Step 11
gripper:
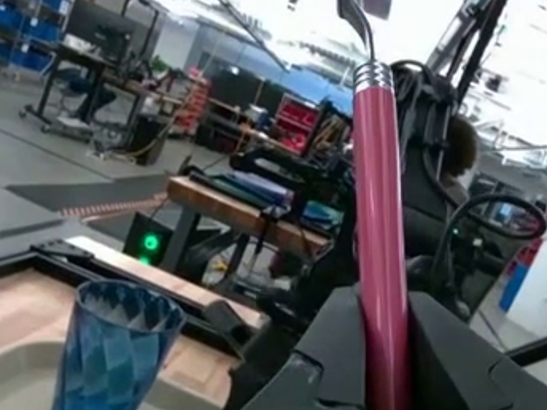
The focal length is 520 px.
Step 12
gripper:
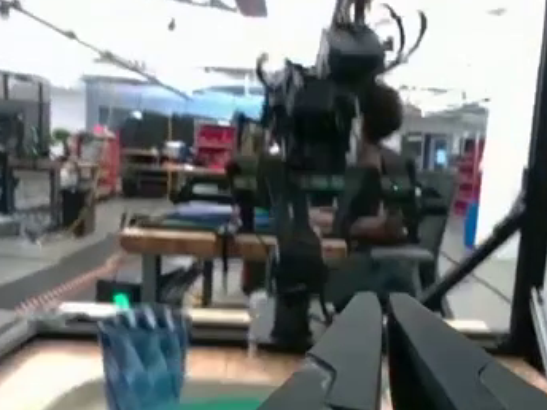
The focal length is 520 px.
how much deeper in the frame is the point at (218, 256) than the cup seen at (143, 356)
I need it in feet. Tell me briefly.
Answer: Approximately 4.2 feet.
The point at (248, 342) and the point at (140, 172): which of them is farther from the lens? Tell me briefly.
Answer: The point at (140, 172), by depth.
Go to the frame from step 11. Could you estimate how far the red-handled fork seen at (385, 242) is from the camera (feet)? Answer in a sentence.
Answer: The depth is 0.3 feet.
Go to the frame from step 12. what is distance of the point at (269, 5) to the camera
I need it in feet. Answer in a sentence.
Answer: It's roughly 16.6 feet from the lens.
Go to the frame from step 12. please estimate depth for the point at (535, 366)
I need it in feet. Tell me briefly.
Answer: Looks like 2.3 feet.
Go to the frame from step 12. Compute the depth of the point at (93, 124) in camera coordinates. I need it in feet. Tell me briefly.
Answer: Maybe 18.9 feet.
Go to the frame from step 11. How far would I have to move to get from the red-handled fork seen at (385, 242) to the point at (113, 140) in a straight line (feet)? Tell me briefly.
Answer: About 18.8 feet.
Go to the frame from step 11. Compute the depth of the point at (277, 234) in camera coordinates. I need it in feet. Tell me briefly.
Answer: About 5.6 feet.
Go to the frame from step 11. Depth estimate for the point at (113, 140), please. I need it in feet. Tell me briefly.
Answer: 18.2 feet from the camera.
